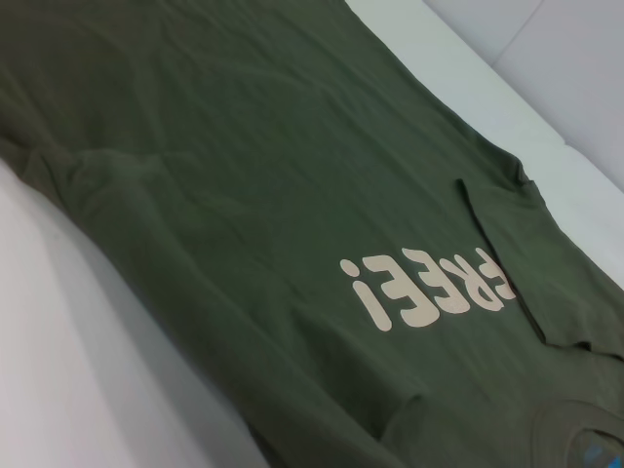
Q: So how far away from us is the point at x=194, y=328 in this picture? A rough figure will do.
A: 25 centimeters, roughly.
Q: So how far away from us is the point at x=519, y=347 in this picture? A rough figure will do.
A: 38 centimeters, roughly.
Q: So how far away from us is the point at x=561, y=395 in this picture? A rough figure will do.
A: 37 centimeters, roughly.
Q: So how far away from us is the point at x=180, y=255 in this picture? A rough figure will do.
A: 27 centimeters, roughly.
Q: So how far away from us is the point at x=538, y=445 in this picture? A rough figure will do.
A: 32 centimeters, roughly.
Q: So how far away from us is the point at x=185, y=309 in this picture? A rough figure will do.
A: 25 centimeters, roughly.
